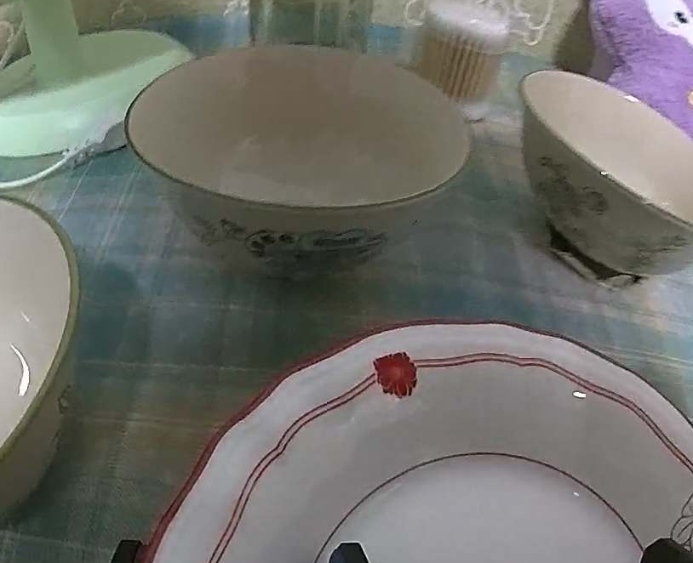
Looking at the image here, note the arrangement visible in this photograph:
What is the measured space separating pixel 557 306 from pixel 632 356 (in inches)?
1.77

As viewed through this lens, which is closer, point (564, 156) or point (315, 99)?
point (564, 156)

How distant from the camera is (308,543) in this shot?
0.115 m

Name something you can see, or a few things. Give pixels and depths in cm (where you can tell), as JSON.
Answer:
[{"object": "purple plush toy", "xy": [667, 37]}, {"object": "white plate", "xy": [487, 438], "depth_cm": 14.3}]

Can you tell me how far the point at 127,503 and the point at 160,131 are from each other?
137mm

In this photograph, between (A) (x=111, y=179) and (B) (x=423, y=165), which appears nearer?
(B) (x=423, y=165)

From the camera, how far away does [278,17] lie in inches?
11.63

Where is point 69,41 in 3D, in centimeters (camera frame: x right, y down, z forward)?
(-17.1, -17.7, 29.6)

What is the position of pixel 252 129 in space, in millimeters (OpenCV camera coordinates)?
(-39, -69, 226)

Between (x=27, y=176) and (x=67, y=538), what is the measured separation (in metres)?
0.217

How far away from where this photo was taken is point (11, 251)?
140 mm

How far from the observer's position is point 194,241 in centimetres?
23.3

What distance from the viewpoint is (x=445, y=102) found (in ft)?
0.673

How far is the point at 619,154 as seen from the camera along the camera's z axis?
0.263m

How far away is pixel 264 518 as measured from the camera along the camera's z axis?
0.353 ft

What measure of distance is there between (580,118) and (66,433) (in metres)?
0.289

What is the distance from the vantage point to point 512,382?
0.144 metres

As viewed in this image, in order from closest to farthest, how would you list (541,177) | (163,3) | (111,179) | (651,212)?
(651,212)
(541,177)
(111,179)
(163,3)
